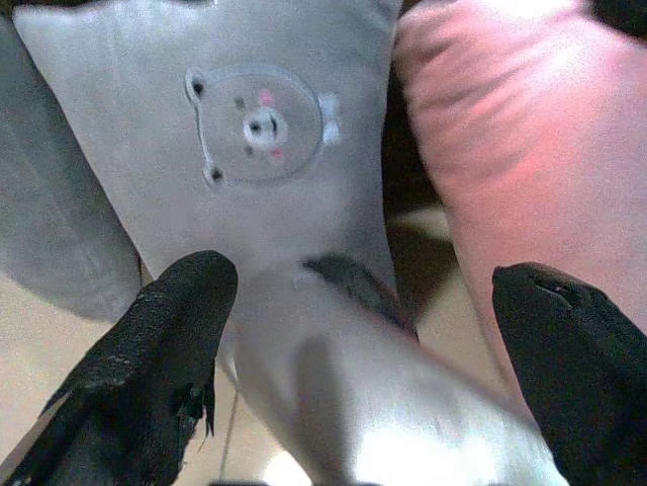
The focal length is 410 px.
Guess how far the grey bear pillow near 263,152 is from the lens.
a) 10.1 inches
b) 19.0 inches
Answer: a)
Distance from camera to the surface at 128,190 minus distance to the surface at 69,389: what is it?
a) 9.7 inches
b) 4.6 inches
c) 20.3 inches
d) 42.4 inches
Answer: a)
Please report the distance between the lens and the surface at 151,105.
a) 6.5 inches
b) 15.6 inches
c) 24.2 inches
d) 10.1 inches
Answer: d)
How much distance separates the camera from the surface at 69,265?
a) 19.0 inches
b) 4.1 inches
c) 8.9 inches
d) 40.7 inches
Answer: a)
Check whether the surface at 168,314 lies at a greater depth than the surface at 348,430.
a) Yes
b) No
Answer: b)
